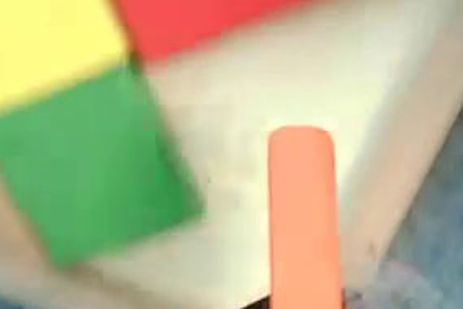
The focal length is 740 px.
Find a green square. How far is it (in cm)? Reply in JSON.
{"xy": [85, 159], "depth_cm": 15.1}
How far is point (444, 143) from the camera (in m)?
0.15
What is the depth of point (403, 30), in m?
0.14
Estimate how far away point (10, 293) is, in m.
0.17
